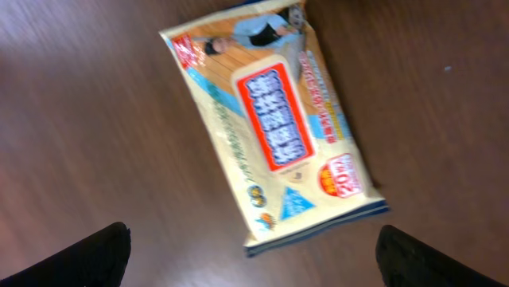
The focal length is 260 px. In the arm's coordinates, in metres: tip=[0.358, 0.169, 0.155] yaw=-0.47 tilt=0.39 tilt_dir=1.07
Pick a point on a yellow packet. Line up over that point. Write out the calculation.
Yellow packet: pixel (246, 52)
Where the gripper would land: (250, 176)
Offset right in the picture ≈ -0.004 m
Offset up in the picture ≈ 0.107 m
Picture right, in the arm's axes = (cos(yaw), sin(yaw)) = (cos(-0.47), sin(-0.47)) = (0.892, -0.453)
Picture up, in the arm's axes = (-sin(yaw), cos(yaw)) = (0.453, 0.892)
Move = offset right · picture right + offset up · picture up = -0.004 · (0.892, -0.453) + 0.107 · (0.453, 0.892) = (0.045, 0.097) m
Goal = tip + move = (0.358, 0.169) + (0.045, 0.097) = (0.403, 0.266) m
Distance to move = √(0.045² + 0.097²) = 0.107 m
Already lined up (within 0.02 m)? 0.107 ≥ 0.02, so no
